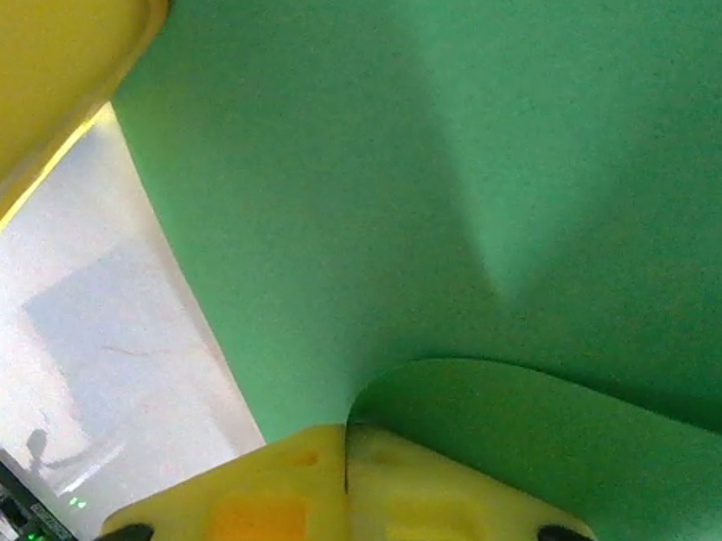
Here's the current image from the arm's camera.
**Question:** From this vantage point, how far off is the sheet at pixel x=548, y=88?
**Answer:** approx. 5.0 centimeters

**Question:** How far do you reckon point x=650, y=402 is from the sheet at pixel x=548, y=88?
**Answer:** approx. 3.2 centimeters

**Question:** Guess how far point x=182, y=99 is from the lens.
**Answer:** approx. 8.0 centimeters

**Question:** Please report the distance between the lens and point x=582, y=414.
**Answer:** approx. 6.6 centimeters

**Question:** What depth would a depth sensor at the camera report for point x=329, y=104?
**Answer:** approx. 6.5 centimeters

